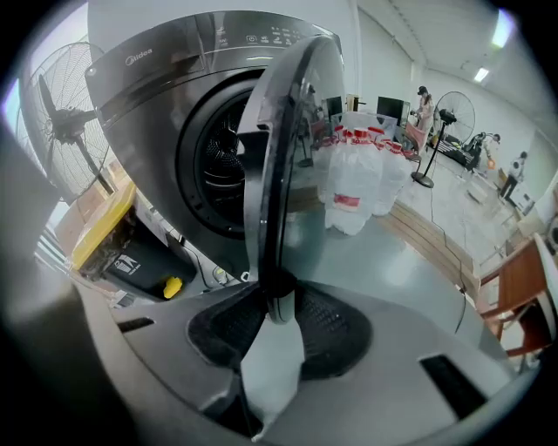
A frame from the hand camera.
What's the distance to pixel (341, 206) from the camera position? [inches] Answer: 24.5
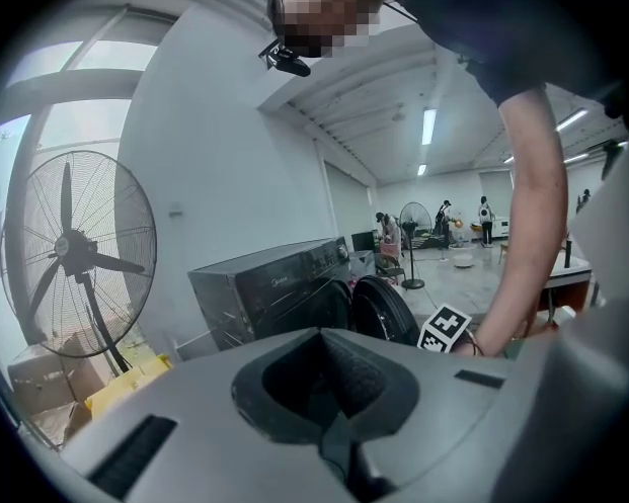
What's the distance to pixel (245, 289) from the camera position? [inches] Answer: 12.1
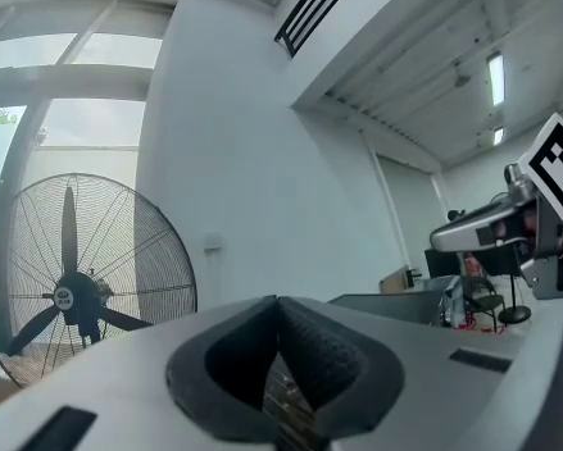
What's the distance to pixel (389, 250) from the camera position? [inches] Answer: 74.4
